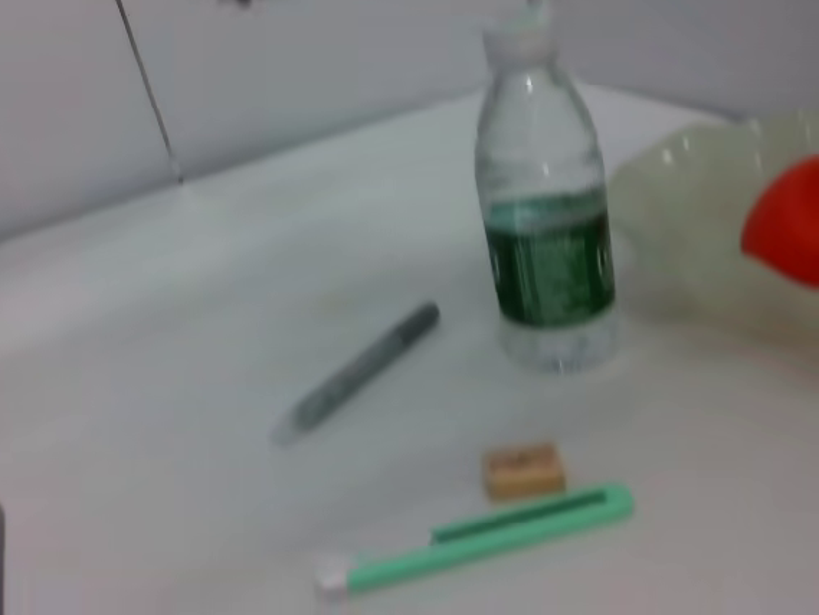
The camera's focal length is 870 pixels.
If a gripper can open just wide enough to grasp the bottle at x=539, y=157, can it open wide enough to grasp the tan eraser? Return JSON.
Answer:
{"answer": "yes"}
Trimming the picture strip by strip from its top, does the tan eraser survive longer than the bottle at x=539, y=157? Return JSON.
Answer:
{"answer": "yes"}
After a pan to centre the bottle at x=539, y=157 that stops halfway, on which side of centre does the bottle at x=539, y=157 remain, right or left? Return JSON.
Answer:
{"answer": "right"}
